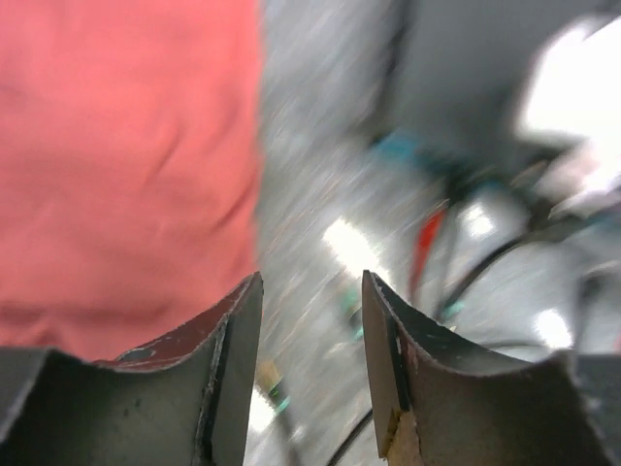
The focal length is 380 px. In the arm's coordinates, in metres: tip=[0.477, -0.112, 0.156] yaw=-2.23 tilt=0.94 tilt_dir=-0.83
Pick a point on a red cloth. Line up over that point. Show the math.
Red cloth: at (117, 156)
Going straight down, the gripper lands at: (270, 266)
Error right in the image ≈ -0.099 m
Error up in the image ≈ 0.071 m
Image right, in the arm's axes = (cos(yaw), sin(yaw)) = (cos(-2.23), sin(-2.23)) = (-0.612, -0.790)
Image up, in the arm's axes = (-sin(yaw), cos(yaw)) = (0.790, -0.612)
Move = error right × image right + error up × image up = -0.099 × (-0.612, -0.790) + 0.071 × (0.790, -0.612) = (0.117, 0.035) m
New position = tip + move = (0.477, -0.112) + (0.117, 0.035) = (0.594, -0.077) m
Distance to move = √(0.117² + 0.035²) = 0.122 m
Lined up to begin with (within 0.02 m)? 0.122 ≥ 0.02, so no
